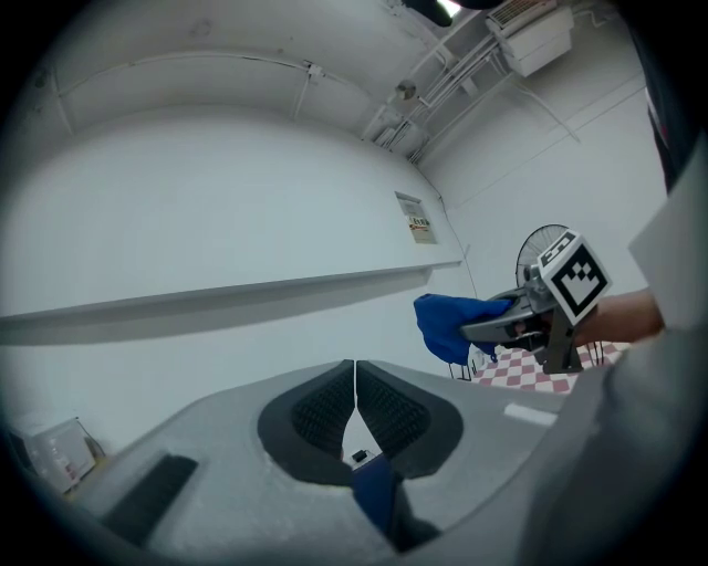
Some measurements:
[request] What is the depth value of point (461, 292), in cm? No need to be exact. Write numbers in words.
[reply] One hundred sixty-one centimetres
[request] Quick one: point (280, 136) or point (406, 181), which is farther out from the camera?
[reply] Point (406, 181)
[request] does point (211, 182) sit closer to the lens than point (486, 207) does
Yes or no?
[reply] Yes
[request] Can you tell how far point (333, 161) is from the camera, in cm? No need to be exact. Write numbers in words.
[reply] One hundred ten centimetres
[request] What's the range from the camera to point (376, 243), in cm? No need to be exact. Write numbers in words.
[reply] One hundred six centimetres
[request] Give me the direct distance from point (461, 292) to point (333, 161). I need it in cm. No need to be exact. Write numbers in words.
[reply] One hundred seventy-four centimetres
